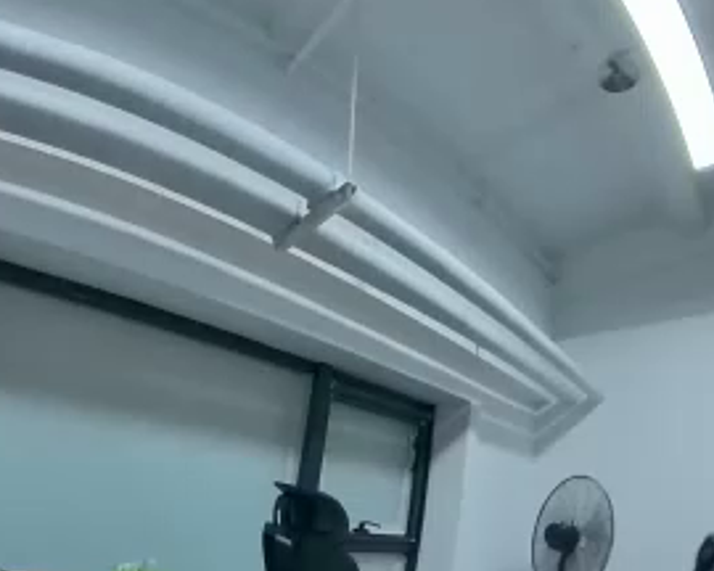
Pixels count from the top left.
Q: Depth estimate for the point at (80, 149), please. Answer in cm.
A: 101.6
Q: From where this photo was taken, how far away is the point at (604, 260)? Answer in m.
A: 3.059
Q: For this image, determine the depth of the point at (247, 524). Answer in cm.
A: 148.7
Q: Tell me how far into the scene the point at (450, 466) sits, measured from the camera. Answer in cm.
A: 216.6
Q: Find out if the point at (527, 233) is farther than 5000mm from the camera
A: no
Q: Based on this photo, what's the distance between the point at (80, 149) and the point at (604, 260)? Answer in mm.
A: 3355
